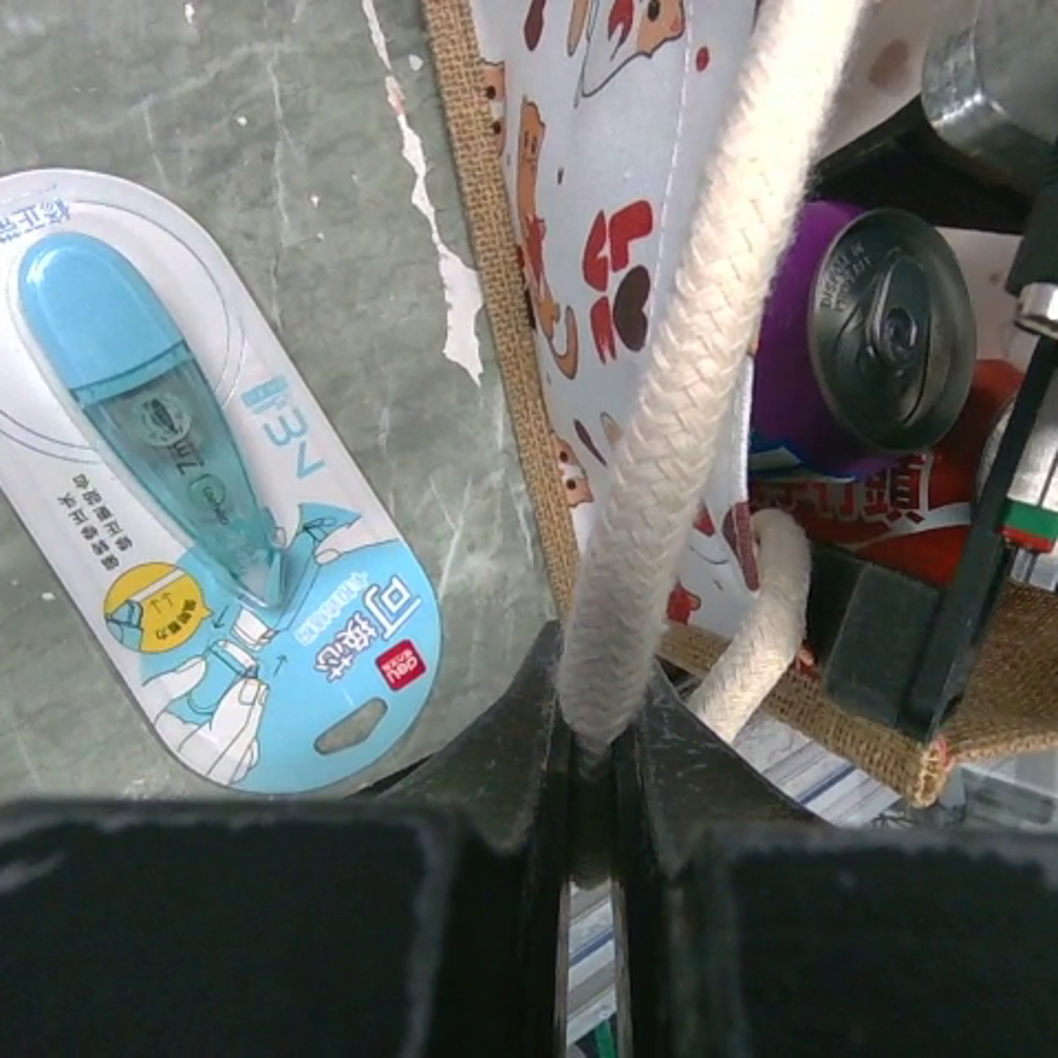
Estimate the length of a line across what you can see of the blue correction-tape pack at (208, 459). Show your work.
Actual span ≈ 7.4 cm
Endpoints: (49, 560), (312, 395)
Span in pixels = √((312 − 49)² + (560 − 395)²) = 310 px
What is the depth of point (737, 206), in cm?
7.9
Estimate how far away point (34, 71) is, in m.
0.196
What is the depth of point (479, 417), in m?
0.261
